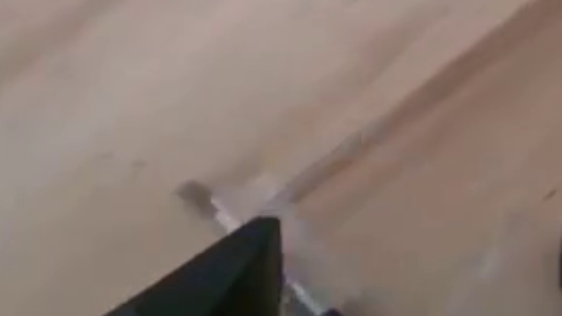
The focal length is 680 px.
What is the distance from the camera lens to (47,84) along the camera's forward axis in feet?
0.485

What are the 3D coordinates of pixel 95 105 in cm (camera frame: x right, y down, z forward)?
(-3.7, -1.1, 14.2)

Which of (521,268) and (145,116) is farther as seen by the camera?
(145,116)

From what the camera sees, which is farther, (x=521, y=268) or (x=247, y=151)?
(x=247, y=151)

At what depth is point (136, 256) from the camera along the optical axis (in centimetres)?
12.5

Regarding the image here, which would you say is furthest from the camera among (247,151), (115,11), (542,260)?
(115,11)

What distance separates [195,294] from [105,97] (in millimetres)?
74

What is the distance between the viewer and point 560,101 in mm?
118

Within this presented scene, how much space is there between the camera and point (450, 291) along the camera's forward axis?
10.8 centimetres

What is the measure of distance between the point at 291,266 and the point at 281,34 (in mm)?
49

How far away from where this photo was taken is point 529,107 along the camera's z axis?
0.119m

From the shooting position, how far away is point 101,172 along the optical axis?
0.441 ft

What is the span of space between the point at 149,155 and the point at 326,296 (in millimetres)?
45

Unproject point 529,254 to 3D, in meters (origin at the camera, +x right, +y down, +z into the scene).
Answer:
(0.041, 0.016, 0.107)

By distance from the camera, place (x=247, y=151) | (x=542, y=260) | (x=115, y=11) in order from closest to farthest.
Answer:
(x=542, y=260) → (x=247, y=151) → (x=115, y=11)

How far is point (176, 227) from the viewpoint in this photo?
125 millimetres

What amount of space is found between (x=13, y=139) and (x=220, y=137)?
1.71 inches

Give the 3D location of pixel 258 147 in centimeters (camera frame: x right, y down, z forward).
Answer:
(-0.4, -0.2, 12.9)

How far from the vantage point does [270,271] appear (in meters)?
0.097

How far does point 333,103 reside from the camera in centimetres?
12.9

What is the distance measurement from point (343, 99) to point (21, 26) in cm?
7.7

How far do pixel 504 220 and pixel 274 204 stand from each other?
4.0cm
